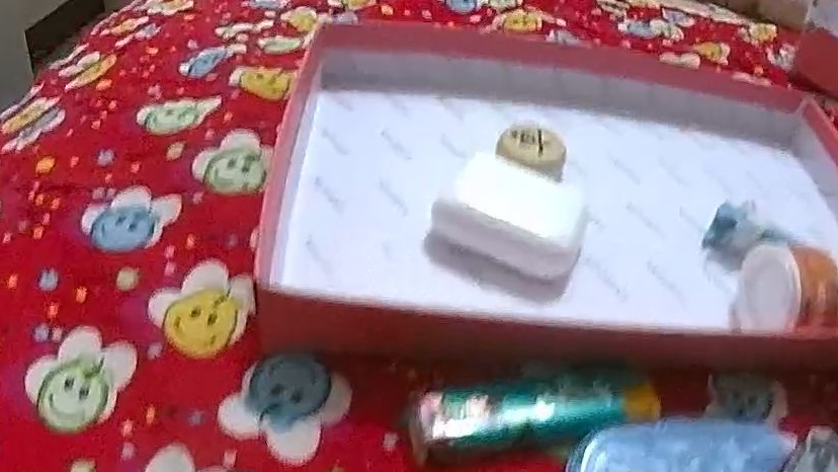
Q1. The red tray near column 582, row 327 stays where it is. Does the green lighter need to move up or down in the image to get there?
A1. up

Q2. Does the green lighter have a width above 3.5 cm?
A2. no

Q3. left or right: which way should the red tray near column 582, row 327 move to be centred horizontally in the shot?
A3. left

